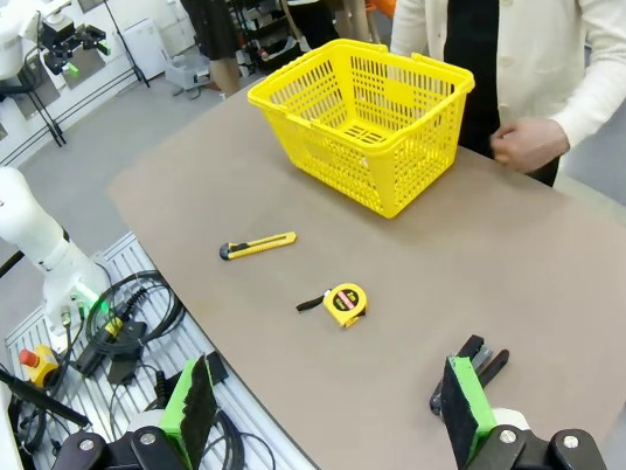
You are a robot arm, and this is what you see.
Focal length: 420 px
The Euclidean distance from pixel (549, 402) to the black stapler seen at (488, 358) measures 4.1 in.
Measured from the camera, the black stapler seen at (488, 358) is 19.9 in away.
In this photo, of pixel (164, 449) and pixel (248, 329), the more distant one is pixel (248, 329).
From where the picture was taken, pixel (297, 396) is about 21.8 in away.
The z-distance from the camera to pixel (16, 216) is 27.9 in.
Relative to the camera, pixel (98, 316) sits at a depth of 35.8 in.
